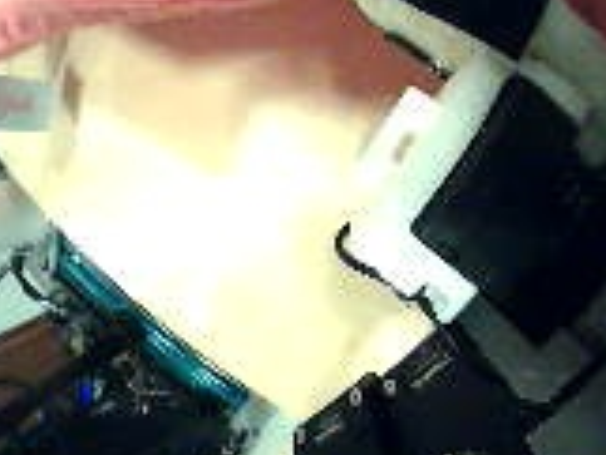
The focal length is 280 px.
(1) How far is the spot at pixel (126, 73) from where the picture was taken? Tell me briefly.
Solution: Looks like 17.0 cm.
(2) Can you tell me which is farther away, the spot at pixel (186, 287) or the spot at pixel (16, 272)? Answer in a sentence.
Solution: The spot at pixel (16, 272) is farther.
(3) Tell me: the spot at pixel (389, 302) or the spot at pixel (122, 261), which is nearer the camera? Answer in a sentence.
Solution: That would be the spot at pixel (389, 302).
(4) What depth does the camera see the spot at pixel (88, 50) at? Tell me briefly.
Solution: Around 17.6 cm.
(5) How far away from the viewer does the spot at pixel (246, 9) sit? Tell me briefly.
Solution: About 14.0 cm.
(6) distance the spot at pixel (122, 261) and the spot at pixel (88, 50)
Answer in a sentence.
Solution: I get 18.9 cm.
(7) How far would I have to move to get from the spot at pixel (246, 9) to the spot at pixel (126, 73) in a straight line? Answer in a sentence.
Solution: They're about 10.4 cm apart.
